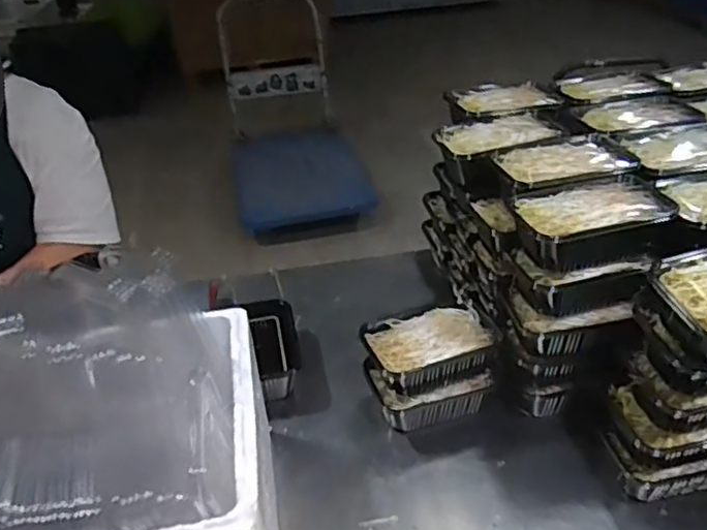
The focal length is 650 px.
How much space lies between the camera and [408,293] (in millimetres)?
1207

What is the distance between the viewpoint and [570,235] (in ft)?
2.44

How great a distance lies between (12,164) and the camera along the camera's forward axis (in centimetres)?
111.1

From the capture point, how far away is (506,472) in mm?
844

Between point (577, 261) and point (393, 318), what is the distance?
0.27 meters

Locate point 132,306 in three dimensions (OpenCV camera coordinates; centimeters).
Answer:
(-22.8, 4.3, 67.7)

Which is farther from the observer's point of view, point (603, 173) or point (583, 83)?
point (583, 83)

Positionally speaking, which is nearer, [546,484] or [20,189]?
[546,484]

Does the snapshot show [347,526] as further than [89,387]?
Yes

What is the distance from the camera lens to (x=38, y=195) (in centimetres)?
114.6

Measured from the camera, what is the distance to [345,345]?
1080 mm

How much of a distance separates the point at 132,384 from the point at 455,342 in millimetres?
422

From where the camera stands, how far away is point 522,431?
0.91 meters

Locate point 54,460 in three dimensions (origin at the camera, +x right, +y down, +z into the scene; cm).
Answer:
(-26.7, 17.5, 57.8)

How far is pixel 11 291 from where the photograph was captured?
703 millimetres

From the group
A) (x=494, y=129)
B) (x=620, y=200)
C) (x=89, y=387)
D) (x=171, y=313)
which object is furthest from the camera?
(x=494, y=129)

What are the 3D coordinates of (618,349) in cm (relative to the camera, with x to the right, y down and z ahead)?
(34.3, 11.0, 82.9)

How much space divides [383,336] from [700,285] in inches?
15.76

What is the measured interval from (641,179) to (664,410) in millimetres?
297

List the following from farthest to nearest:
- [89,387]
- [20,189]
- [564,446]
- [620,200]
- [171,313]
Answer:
[20,189]
[564,446]
[620,200]
[171,313]
[89,387]

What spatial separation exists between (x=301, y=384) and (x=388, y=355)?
0.21 m

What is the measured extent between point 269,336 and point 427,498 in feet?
1.20

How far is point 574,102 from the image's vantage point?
1.07m
